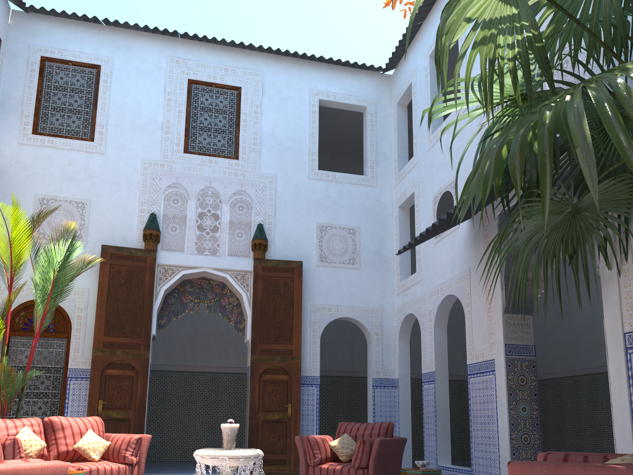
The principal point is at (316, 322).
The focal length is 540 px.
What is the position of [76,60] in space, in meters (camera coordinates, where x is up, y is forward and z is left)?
(3.03, 6.26, 2.77)

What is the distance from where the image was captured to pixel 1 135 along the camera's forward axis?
19.4 feet

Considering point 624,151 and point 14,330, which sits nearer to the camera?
point 624,151

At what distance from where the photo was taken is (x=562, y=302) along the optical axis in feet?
28.2

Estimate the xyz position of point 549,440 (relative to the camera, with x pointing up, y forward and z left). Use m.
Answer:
(-1.88, 8.69, -3.75)

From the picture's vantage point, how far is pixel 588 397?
792 cm

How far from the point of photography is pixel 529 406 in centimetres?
430

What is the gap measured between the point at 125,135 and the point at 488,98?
496cm

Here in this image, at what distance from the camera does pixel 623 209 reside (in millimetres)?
3002

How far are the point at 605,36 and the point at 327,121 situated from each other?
625cm

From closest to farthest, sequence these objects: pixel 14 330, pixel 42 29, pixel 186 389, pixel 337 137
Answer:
1. pixel 14 330
2. pixel 42 29
3. pixel 186 389
4. pixel 337 137

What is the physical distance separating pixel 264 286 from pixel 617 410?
3.98 meters

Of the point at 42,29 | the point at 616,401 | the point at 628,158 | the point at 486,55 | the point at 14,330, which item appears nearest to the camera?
the point at 628,158

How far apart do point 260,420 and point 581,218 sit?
13.0ft

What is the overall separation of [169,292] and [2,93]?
283cm

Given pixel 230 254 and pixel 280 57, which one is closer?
pixel 230 254

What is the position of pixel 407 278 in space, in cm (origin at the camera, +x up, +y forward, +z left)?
(52, 635, -107)

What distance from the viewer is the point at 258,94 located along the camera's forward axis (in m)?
6.74

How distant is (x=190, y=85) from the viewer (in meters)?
6.55

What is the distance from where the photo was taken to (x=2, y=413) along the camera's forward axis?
465cm

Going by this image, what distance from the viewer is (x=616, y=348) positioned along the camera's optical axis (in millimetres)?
3212

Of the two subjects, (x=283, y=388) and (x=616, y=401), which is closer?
(x=616, y=401)

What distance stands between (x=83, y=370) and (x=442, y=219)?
3984 millimetres
